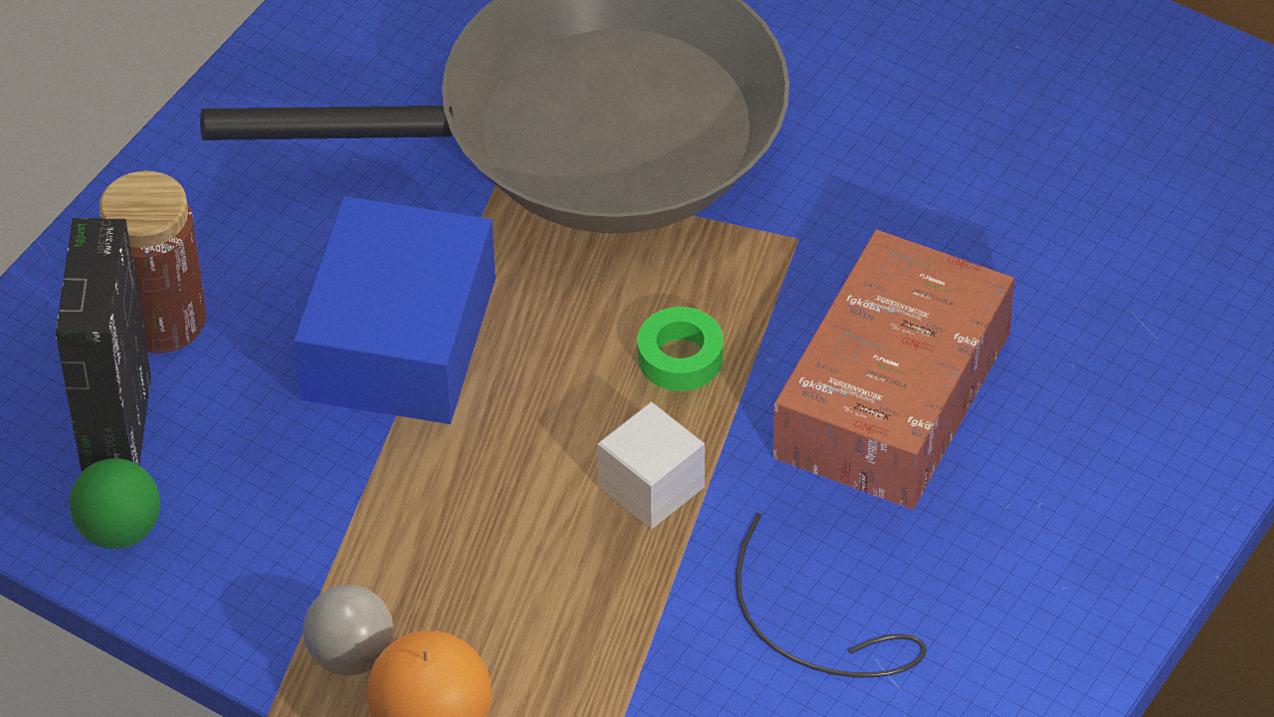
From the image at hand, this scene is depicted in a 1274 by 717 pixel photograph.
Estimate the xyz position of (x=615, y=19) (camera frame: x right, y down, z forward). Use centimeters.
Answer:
(-1.5, -24.1, 301.4)

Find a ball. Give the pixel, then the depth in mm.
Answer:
[347, 629], 2630 mm

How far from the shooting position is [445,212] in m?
2.83

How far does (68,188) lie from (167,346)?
1.30 metres

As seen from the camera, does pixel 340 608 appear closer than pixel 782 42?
Yes

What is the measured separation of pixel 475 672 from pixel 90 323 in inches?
12.87

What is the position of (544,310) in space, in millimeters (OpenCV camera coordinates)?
(-62, -33, 2858)

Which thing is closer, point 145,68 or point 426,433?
point 426,433

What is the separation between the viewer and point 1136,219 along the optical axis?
9.525ft

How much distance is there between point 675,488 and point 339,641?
249 millimetres

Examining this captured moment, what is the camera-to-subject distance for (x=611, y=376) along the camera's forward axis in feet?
9.26

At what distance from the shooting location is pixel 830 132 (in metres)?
2.96

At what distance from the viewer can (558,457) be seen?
2779mm

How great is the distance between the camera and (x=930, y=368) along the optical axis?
9.009 feet

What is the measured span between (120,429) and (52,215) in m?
1.39

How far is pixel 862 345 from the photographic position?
2759 millimetres

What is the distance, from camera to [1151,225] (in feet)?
9.51
